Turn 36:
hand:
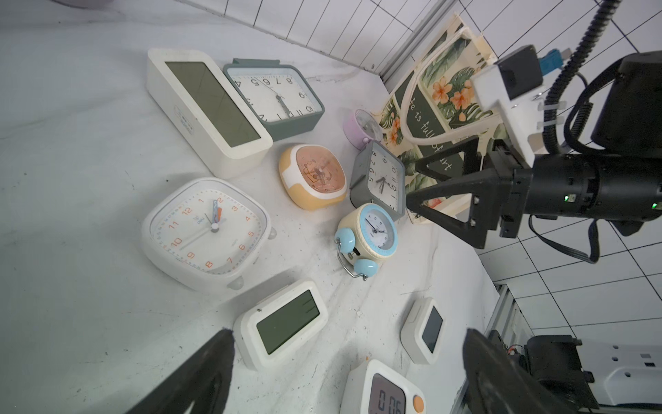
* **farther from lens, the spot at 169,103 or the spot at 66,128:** spot at 169,103
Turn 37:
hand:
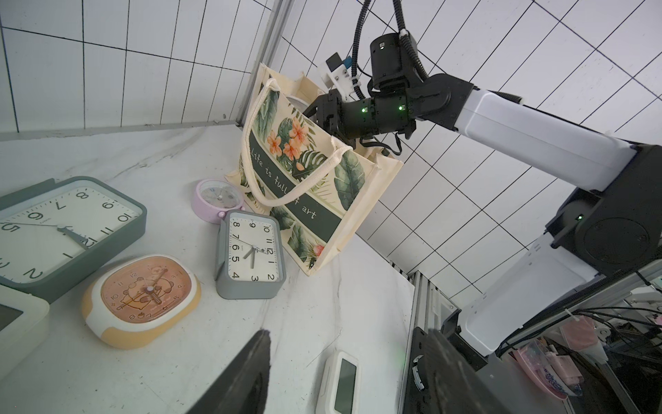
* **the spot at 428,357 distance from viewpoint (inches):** 3.5
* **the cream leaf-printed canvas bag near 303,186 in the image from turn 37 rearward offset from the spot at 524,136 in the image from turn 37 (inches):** 3.5
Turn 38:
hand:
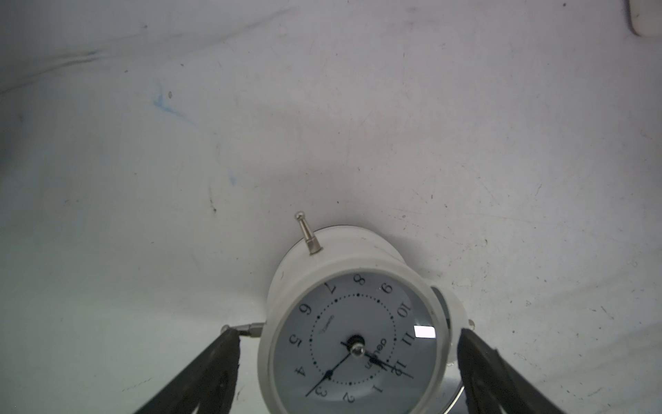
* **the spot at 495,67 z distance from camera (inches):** 5.7
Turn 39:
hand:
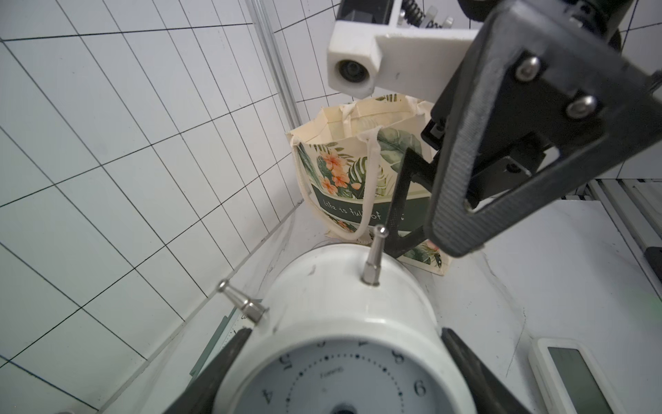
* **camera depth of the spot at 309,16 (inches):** 22.2
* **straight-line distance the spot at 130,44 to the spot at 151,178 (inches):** 8.4
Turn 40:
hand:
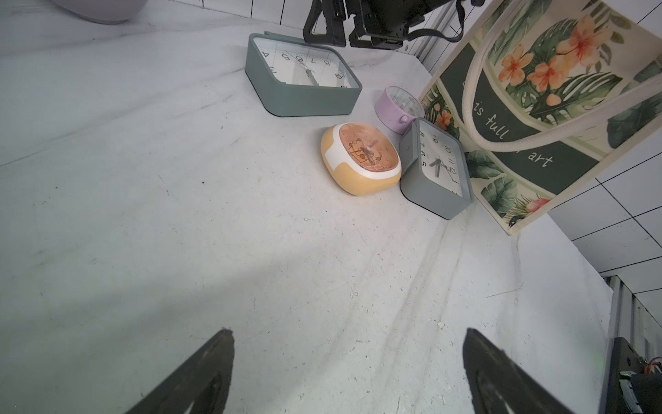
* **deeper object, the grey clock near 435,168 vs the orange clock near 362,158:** grey clock
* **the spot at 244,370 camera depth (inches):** 6.2
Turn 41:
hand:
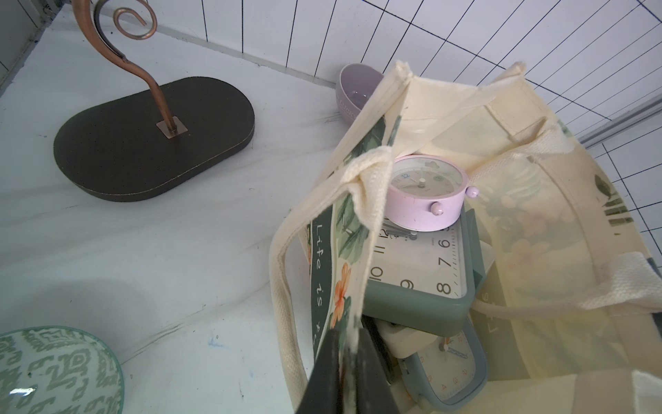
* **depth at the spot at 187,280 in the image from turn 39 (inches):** 19.5
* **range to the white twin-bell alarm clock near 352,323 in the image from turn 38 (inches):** 3.7
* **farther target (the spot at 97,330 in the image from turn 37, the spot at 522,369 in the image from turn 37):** spot at 522,369 in the image from turn 37
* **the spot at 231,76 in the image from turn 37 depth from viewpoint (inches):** 24.9
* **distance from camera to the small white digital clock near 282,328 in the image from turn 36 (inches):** 8.8
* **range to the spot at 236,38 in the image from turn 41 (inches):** 16.0
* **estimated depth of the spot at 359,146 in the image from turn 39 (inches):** 12.4
